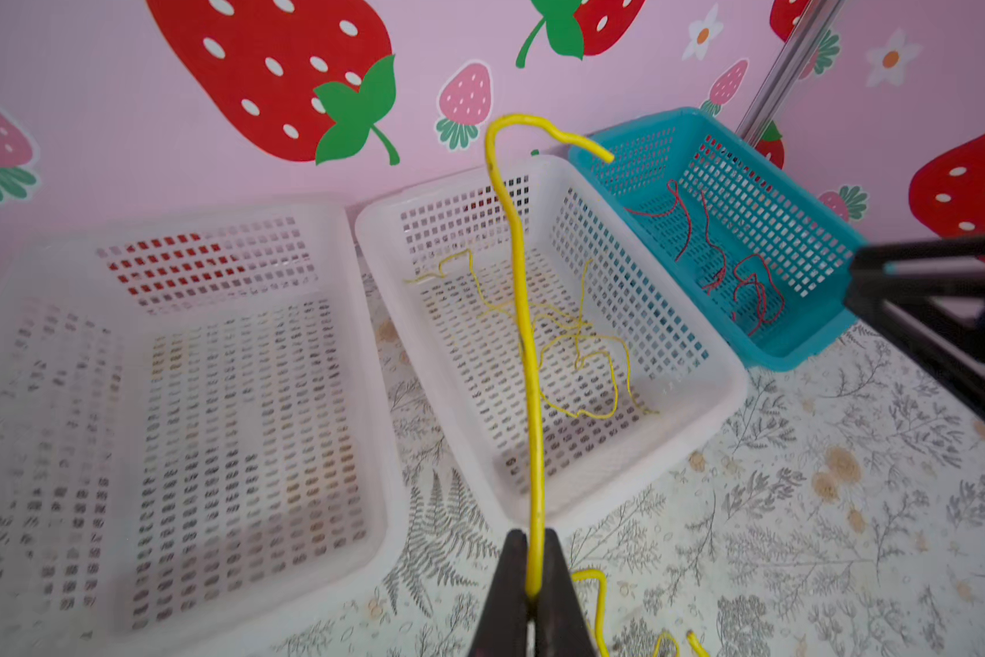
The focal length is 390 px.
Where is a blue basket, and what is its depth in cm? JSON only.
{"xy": [770, 220], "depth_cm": 54.3}
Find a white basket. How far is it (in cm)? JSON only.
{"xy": [201, 499], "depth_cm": 33.8}
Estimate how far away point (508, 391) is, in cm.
42.8
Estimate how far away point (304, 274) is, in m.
0.44
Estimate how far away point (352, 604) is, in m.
0.32
